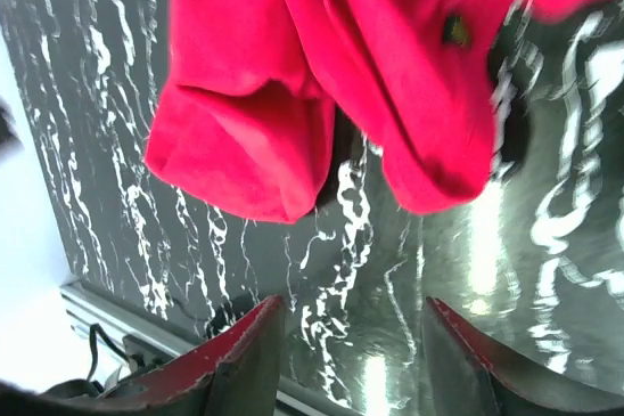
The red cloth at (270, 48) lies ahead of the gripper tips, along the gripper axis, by 13 cm.
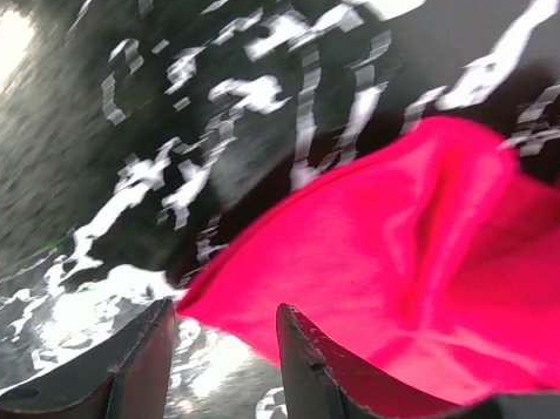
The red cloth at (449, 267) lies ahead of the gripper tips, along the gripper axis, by 3 cm.
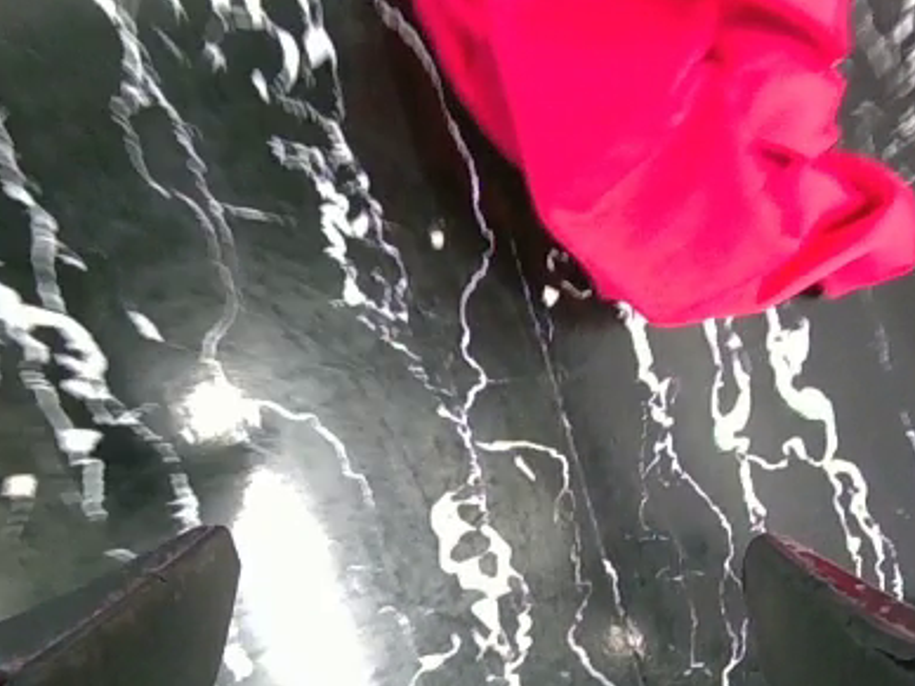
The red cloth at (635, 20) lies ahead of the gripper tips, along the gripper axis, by 17 cm.
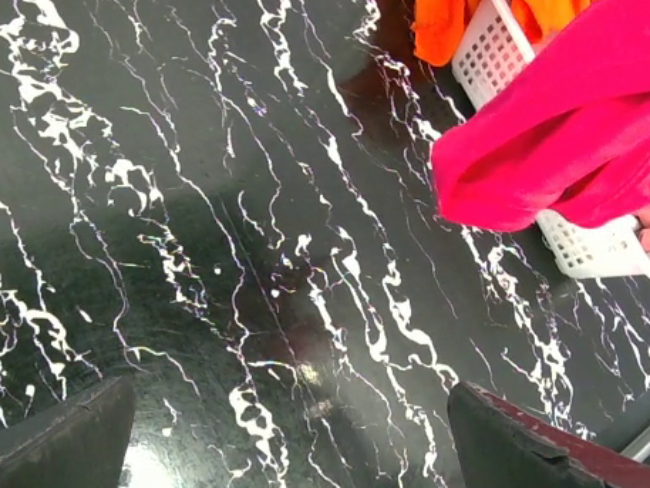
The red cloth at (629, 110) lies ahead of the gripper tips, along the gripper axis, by 14 cm.
